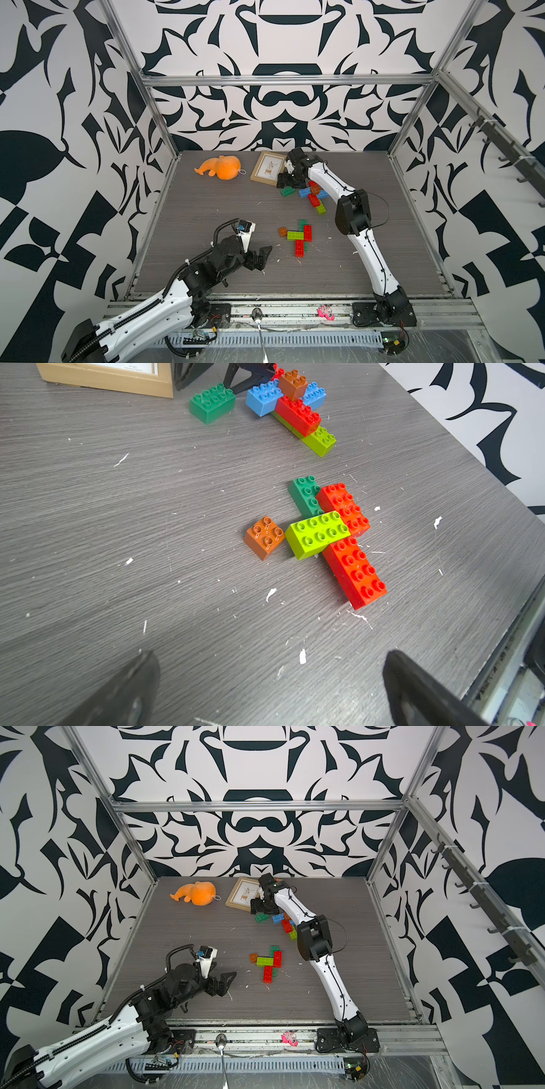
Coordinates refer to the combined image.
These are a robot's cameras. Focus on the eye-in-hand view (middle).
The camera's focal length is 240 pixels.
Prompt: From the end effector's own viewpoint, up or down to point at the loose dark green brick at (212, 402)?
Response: Up.

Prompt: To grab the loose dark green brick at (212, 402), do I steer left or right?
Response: Left.

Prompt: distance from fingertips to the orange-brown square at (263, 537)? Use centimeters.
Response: Approx. 16 centimetres.

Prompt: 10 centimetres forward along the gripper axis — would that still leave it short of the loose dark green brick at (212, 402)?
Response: Yes.

